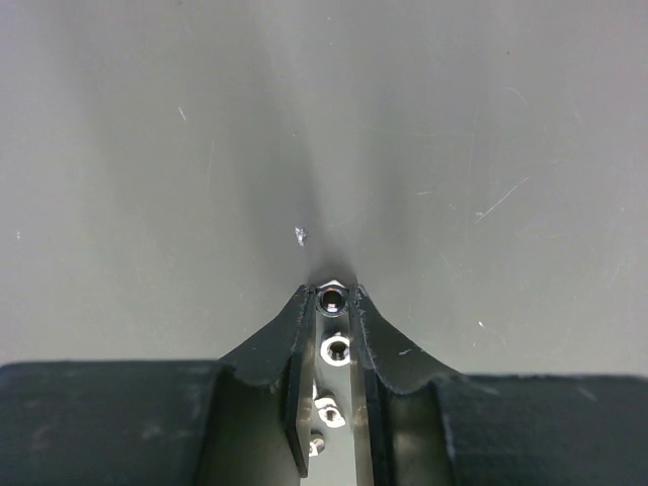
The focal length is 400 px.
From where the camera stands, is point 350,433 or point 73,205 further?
point 350,433

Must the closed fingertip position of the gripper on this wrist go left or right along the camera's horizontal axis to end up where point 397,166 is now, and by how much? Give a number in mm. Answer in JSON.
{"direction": "right", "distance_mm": 23}

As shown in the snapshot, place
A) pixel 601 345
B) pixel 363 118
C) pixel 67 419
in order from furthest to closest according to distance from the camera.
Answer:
pixel 601 345 → pixel 363 118 → pixel 67 419

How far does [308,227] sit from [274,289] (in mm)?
27

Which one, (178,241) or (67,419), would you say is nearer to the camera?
(67,419)

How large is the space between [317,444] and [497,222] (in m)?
0.117

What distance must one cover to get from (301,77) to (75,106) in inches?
3.09

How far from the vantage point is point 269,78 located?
0.131 meters

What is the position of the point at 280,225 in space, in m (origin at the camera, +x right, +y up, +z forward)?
(-0.018, 0.007, 0.144)

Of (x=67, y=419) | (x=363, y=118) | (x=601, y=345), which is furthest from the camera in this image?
(x=601, y=345)

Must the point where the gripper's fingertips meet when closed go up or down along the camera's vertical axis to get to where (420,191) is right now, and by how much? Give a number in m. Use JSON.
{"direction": "up", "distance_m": 0.037}

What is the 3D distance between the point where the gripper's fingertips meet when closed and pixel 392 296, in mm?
23

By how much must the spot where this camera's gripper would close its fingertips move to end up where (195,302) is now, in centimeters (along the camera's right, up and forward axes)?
(-5.3, -0.4, 0.4)

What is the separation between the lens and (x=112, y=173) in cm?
14.0

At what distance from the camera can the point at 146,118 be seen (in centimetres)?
13.5

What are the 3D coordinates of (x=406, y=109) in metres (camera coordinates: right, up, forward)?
(0.026, 0.045, 0.133)

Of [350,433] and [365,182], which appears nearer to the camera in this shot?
[365,182]

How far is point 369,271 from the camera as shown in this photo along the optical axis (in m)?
0.148

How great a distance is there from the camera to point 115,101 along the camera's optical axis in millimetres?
134

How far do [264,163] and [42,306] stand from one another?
10.7cm

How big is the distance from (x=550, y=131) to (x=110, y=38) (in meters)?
0.150

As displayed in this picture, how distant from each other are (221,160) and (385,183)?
0.191 ft

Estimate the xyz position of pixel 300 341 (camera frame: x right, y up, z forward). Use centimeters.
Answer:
(-0.7, -2.3, 9.2)

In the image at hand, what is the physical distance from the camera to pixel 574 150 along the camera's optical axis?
0.444 feet

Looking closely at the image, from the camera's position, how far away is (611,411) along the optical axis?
3.1 centimetres

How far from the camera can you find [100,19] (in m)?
0.127

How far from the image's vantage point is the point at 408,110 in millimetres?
133
